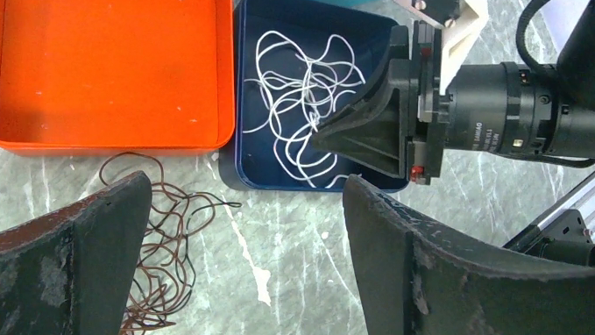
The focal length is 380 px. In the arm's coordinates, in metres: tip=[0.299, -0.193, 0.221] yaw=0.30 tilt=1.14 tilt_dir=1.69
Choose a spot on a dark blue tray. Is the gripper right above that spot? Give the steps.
Dark blue tray: pixel (304, 18)
Spot straight below the gripper: (167, 199)
Gap right in the picture: about 0.126 m
Gap up in the picture: about 0.191 m
Picture right, in the arm's axes = (cos(yaw), sin(yaw)) = (cos(0.30), sin(0.30)) = (0.955, 0.296)
Picture up, in the arm's axes = (-sin(yaw), cos(yaw)) = (-0.296, 0.955)
Move = gap right * picture right + gap up * picture up = 0.126 * (0.955, 0.296) + 0.191 * (-0.296, 0.955) = (0.064, 0.220) m
Target = tip + move = (0.299, -0.193) + (0.064, 0.220) = (0.363, 0.027) m
Length of the move = sqrt(0.064^2 + 0.220^2) = 0.229 m
Lined up (within 0.02 m)? 0.229 >= 0.02, so no
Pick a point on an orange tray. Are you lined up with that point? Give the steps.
Orange tray: pixel (105, 80)
Spot straight below the gripper: (167, 199)
Gap right in the picture: about -0.061 m
Gap up in the picture: about 0.103 m
Picture right, in the arm's axes = (cos(yaw), sin(yaw)) = (cos(0.30), sin(0.30)) = (0.955, 0.296)
Picture up, in the arm's axes = (-sin(yaw), cos(yaw)) = (-0.296, 0.955)
Move = gap right * picture right + gap up * picture up = -0.061 * (0.955, 0.296) + 0.103 * (-0.296, 0.955) = (-0.089, 0.080) m
Target = tip + move = (0.299, -0.193) + (-0.089, 0.080) = (0.210, -0.113) m
Length of the move = sqrt((-0.089)^2 + 0.080^2) = 0.120 m
Lined up (within 0.02 m)? 0.120 >= 0.02, so no
